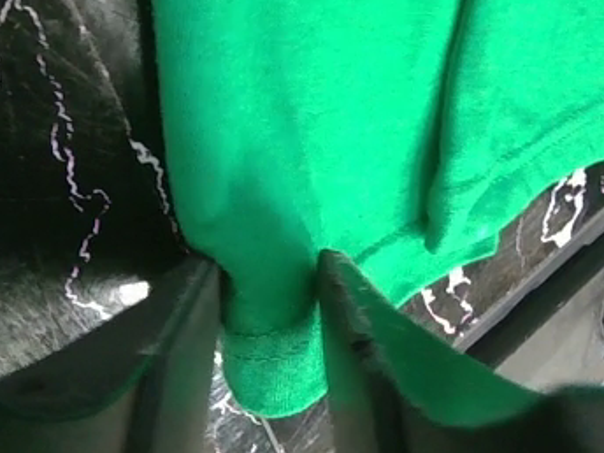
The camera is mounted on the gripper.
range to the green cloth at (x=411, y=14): 5.8in
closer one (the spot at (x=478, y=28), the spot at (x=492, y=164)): the spot at (x=478, y=28)
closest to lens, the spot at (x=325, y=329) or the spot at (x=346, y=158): the spot at (x=325, y=329)
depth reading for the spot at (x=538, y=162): 7.9in
